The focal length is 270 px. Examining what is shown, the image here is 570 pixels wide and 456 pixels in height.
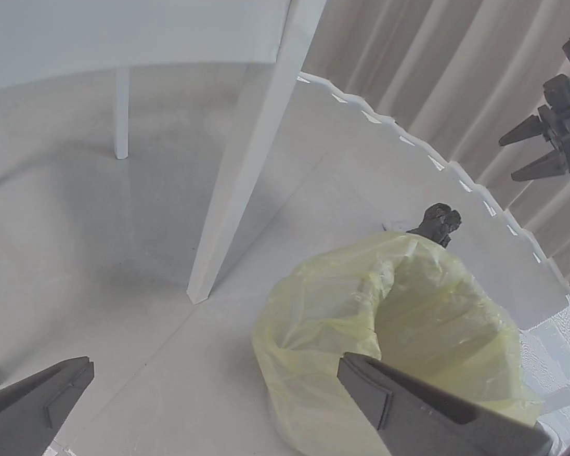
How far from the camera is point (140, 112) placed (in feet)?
2.080

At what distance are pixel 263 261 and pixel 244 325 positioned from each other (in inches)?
5.11

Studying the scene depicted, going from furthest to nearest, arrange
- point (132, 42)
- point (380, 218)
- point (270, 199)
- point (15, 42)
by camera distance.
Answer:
point (380, 218), point (270, 199), point (132, 42), point (15, 42)

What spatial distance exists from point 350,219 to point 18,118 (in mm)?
913

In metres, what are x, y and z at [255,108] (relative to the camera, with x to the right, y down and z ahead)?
(-0.017, -0.079, 0.169)

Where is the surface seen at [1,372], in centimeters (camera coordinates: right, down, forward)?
(-35.5, 20.0, 19.6)

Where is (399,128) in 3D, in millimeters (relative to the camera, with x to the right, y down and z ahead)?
(563, -461, 1251)

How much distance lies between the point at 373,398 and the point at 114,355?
1.154 ft

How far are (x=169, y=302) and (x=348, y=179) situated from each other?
0.601 meters

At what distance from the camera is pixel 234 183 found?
21.7cm

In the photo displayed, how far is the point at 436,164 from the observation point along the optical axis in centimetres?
120.2

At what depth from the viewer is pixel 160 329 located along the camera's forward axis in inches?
13.44

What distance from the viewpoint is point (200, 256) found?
0.307 meters

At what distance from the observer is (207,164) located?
59.6 centimetres

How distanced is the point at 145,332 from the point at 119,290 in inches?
3.03

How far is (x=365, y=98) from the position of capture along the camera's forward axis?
4.126 ft

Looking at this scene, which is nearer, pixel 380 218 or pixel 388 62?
pixel 380 218

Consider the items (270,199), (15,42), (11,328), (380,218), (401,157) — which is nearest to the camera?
(15,42)

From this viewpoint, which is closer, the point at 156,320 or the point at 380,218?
the point at 156,320

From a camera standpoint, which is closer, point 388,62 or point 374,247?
point 374,247

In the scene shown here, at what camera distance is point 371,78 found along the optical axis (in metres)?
1.204

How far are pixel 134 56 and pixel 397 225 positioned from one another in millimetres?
764

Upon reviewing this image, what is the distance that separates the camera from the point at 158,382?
29.8 cm
